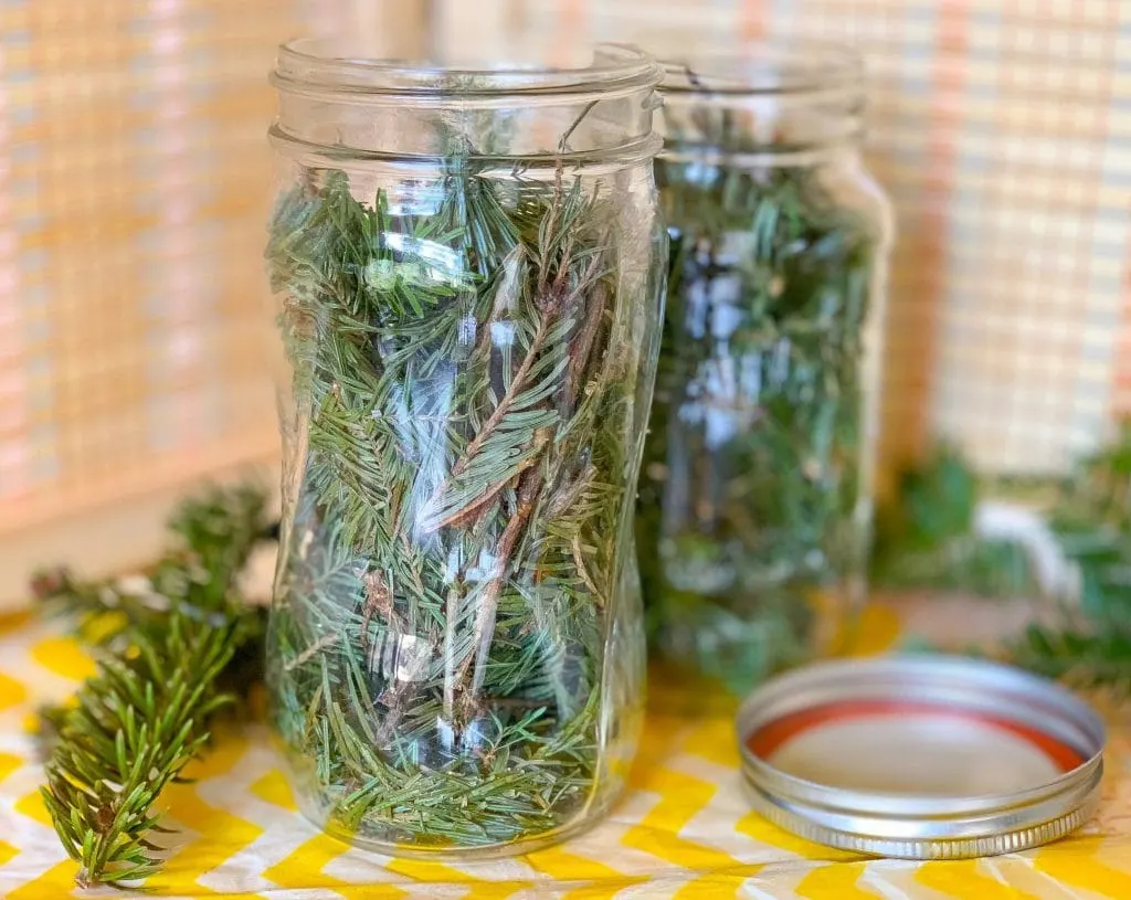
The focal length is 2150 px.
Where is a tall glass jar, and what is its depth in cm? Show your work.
Position in the image: (460, 442)
Edges: (454, 849), (471, 69)
Size in the image = √((471 - 454)² + (849 - 69)²) = 780 px
Actual size ≈ 17.1 cm
Depth = focal length × actual size / size in the image = 2150 × 17.1 / 780 = 47.1 cm
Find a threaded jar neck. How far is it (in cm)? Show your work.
Position in the image: (465, 104)
Edges: (278, 97), (652, 110)
Size in the image = √((652 - 278)² + (110 - 97)²) = 374 px
Actual size ≈ 8.1 cm
Depth = focal length × actual size / size in the image = 2150 × 8.1 / 374 = 46.6 cm
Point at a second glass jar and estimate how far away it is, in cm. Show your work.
Position in the image: (764, 366)
Edges: (747, 687), (779, 49)
Size in the image = √((779 - 747)² + (687 - 49)²) = 639 px
Actual size ≈ 16.5 cm
Depth = focal length × actual size / size in the image = 2150 × 16.5 / 639 = 55.5 cm
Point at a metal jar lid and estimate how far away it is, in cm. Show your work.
Position in the image: (921, 756)
Edges: (741, 747), (1100, 766)
Size in the image = √((1100 - 741)² + (766 - 747)²) = 360 px
Actual size ≈ 8.8 cm
Depth = focal length × actual size / size in the image = 2150 × 8.8 / 360 = 52.6 cm
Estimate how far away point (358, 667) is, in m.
0.48
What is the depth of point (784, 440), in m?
0.56
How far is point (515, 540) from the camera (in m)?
0.47
